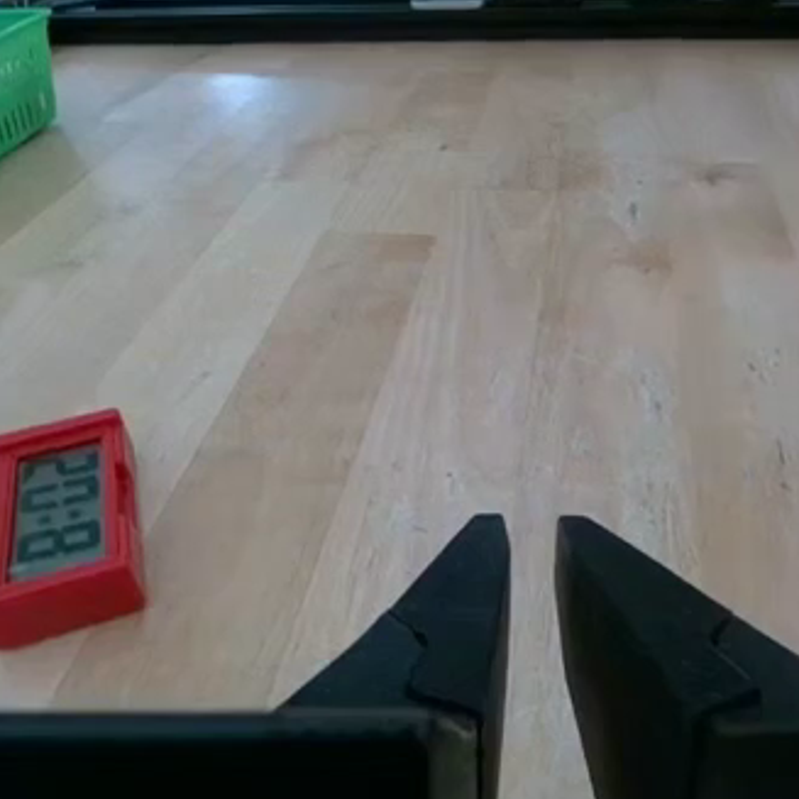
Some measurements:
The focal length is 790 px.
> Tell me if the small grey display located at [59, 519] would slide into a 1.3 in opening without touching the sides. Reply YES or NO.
YES.
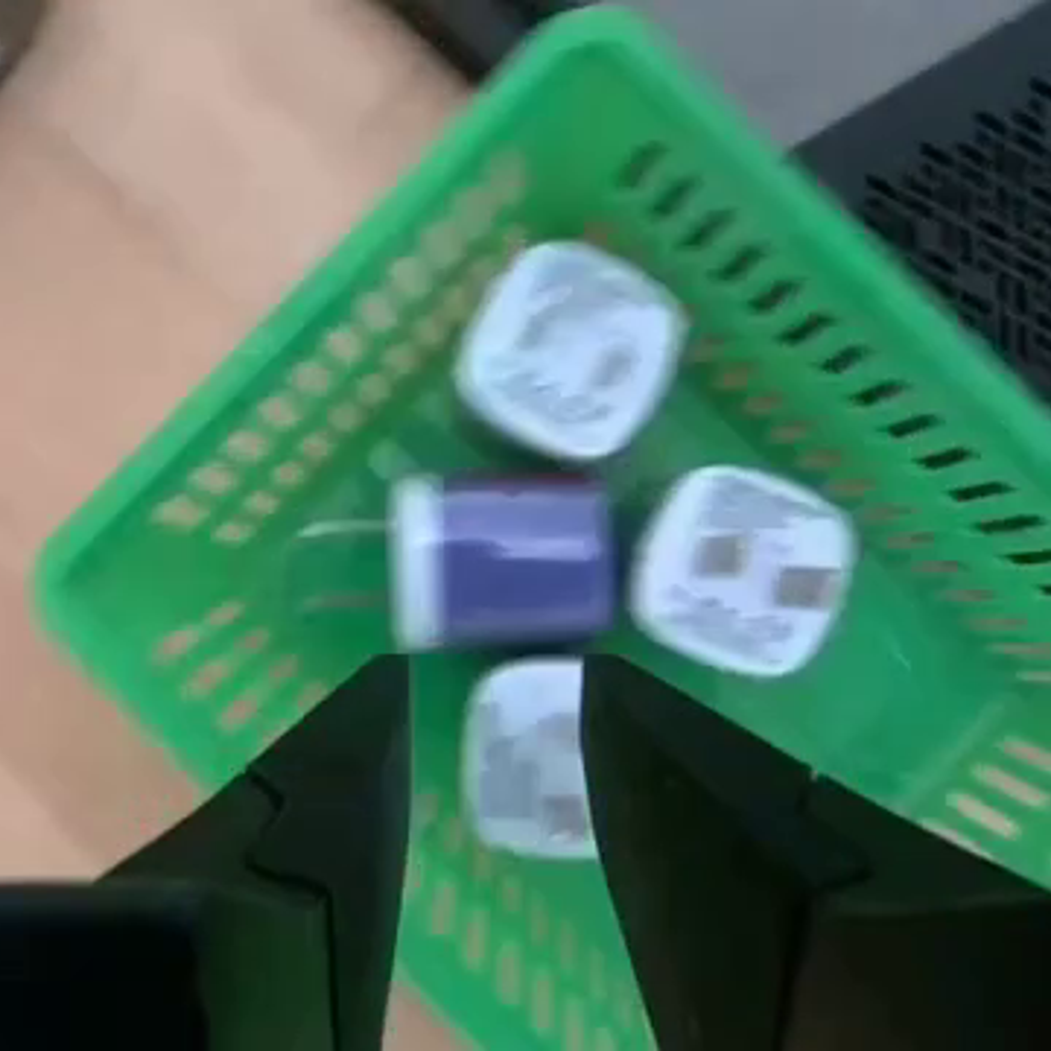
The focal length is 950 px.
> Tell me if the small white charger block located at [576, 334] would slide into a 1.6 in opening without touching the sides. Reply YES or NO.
YES.
